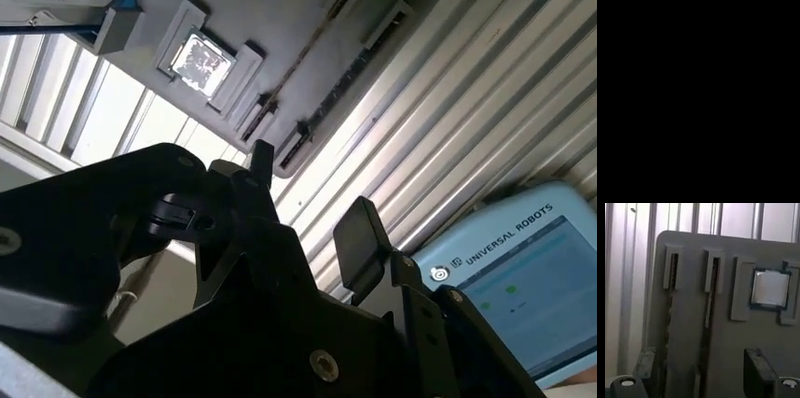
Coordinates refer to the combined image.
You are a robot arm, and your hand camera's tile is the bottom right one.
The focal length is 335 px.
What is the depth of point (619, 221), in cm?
30.7
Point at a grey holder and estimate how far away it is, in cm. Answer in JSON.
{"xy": [743, 338], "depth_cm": 31.5}
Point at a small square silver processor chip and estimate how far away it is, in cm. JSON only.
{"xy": [771, 288], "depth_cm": 30.2}
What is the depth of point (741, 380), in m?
0.32
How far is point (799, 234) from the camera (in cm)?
31.9
